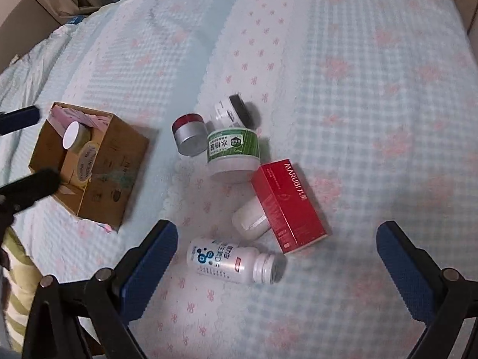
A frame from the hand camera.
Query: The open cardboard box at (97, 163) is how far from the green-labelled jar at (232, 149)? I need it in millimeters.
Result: 216 millimeters.
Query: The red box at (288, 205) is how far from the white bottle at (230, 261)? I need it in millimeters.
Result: 98 millimeters.
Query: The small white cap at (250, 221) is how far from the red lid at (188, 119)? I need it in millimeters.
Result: 178 millimeters.
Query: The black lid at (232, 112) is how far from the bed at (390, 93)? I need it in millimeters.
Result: 248 millimeters.
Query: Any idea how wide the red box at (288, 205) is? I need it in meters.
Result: 0.06 meters.
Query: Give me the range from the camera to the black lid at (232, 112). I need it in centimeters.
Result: 33 centimeters.
